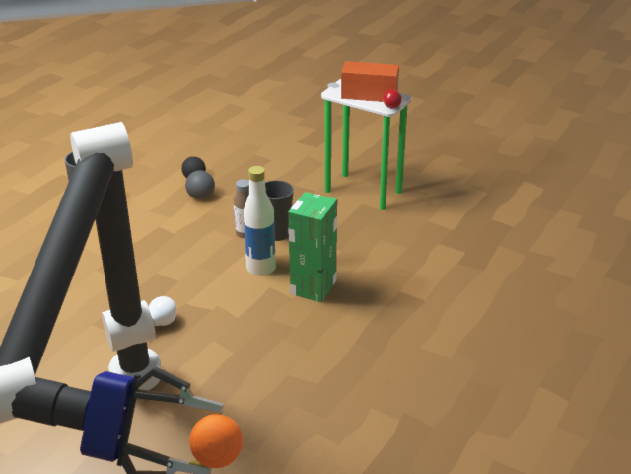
1. how much further is the ball at <192, 165> than the bulb at <163, 311> from the cam
Report lengths in m.
0.42
2. how much further is the block at <368, 80> than the surface at <112, 221> from the cam
Report lengths in m.
0.54
3. how much further is the surface at <271, 260> than the surface at <138, 349> from the cam
Report lengths in m.
0.30
4. how much further is the bottle at <259, 226> than the surface at <73, 436> from the cam
Report lengths in m.
0.28
5. how much further is the surface at <600, 275> than the surface at <70, 447> from the cam
Report lengths in m.
0.37
6. How far do you reckon the block at <368, 80> is from the ball at <192, 165> in m?
0.47
7. Distance of the bulb at <163, 311> relative to the bottle at <259, 226> in m?
0.25
8. What depth does the camera see the surface at <56, 420> at in m?
1.05
